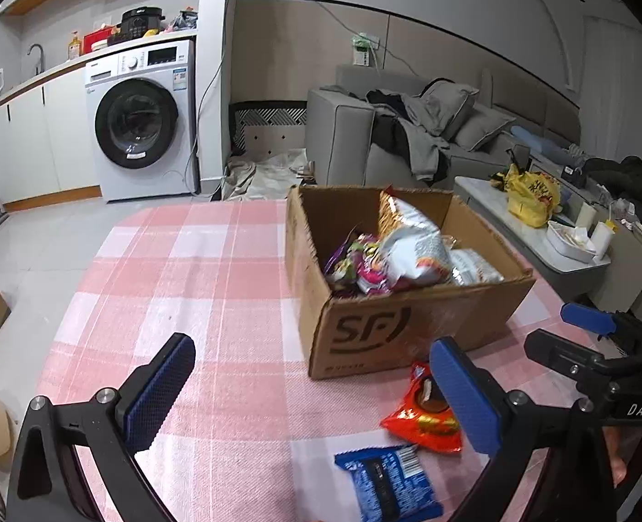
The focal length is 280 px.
Q1. What's the camera depth reading for the spot at (165, 104)? In centimeters, please.
A1. 119.2 cm or so.

Q2. Point to the blue cookie packet, then give the depth in centimeters.
A2. (386, 481), 16.3 cm

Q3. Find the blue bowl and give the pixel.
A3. I can't see the blue bowl here.

